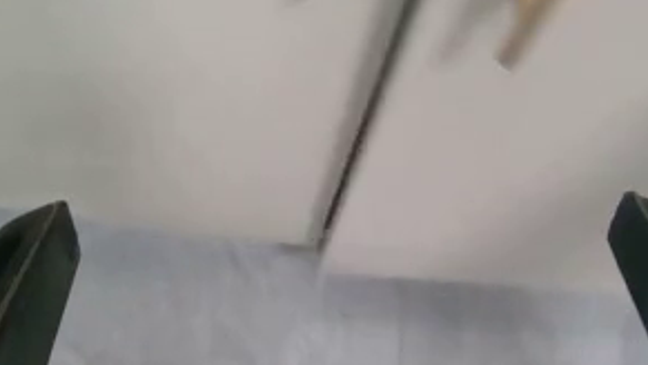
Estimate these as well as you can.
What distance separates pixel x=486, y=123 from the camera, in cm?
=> I'd estimate 45.5 centimetres.
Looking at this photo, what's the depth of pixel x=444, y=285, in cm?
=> Around 86.7 centimetres.
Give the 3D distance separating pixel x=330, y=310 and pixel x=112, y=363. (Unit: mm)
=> They're about 257 millimetres apart.
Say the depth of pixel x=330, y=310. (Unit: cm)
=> Roughly 84.1 centimetres.
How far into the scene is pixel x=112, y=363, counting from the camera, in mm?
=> Its depth is about 792 millimetres.
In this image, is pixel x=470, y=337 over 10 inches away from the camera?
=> Yes
